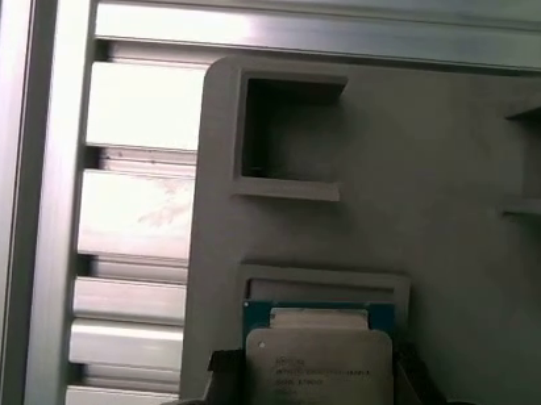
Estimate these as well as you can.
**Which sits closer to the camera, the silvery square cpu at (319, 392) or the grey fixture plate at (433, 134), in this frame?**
the silvery square cpu

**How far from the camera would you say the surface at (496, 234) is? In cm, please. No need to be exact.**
18 centimeters

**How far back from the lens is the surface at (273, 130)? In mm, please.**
185 millimeters

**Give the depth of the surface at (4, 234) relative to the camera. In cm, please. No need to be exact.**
20 centimeters

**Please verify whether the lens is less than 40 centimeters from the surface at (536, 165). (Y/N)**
Y

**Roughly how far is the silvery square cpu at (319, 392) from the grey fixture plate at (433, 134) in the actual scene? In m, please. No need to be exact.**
0.09 meters

